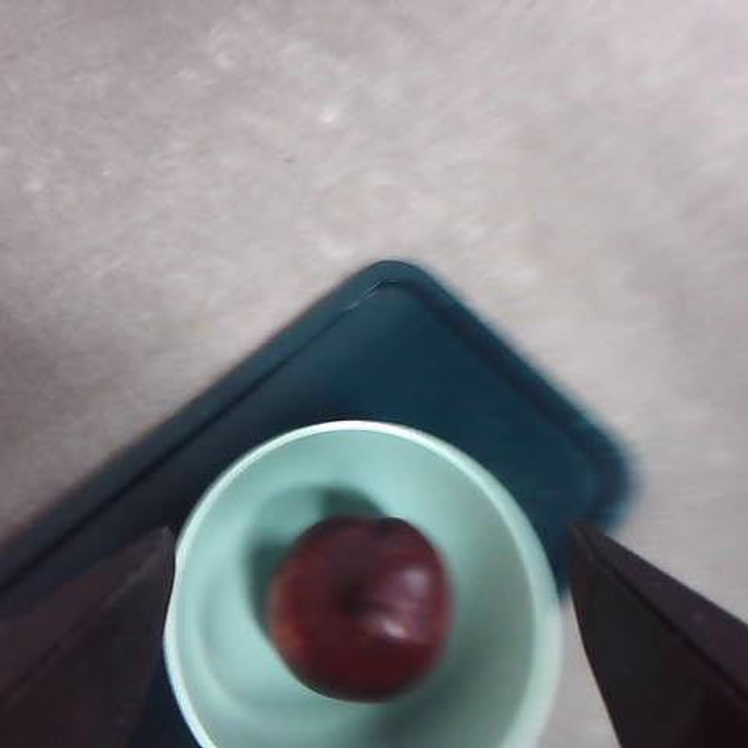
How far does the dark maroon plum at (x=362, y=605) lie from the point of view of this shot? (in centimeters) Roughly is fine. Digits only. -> 23
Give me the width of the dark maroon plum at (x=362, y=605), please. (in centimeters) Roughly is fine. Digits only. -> 6
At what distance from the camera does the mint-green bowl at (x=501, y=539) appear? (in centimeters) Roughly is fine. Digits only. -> 25
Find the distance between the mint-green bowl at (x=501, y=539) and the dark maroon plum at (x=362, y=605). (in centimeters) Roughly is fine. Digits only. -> 6
